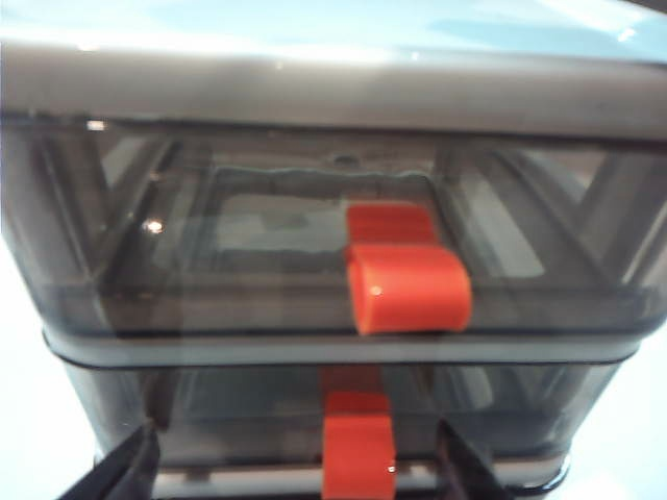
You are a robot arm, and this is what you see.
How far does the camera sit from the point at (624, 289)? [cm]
The camera is 9.3 centimetres from the point at (624, 289).
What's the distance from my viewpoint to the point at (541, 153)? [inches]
Around 2.8 inches.
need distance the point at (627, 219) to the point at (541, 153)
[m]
0.025 metres or so.
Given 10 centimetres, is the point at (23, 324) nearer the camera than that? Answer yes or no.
No
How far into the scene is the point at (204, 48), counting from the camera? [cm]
Estimated at 6.1 centimetres.
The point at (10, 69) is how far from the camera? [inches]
Close to 2.4 inches.
